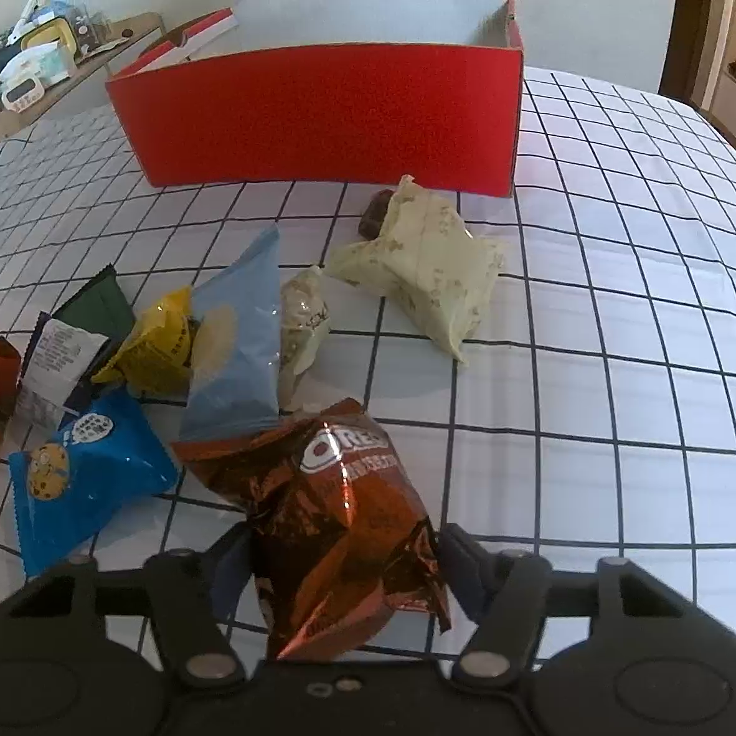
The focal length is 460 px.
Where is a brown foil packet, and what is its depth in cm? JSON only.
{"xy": [344, 555], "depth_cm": 11.3}
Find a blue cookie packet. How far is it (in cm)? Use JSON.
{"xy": [105, 459], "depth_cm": 17.3}
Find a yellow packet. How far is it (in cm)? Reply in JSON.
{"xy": [150, 361], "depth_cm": 19.1}
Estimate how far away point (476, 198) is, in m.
0.267
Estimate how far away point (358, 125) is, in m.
0.239
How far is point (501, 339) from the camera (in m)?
0.215
